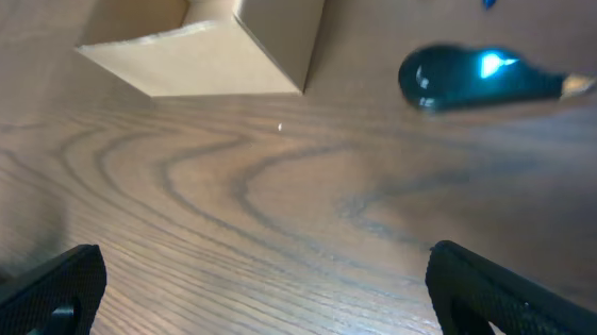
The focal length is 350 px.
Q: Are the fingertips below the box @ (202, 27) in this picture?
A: Yes.
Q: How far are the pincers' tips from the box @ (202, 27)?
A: 17.2 centimeters in a straight line.
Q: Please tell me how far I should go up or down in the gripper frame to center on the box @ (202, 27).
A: Move 4.6 centimeters up.
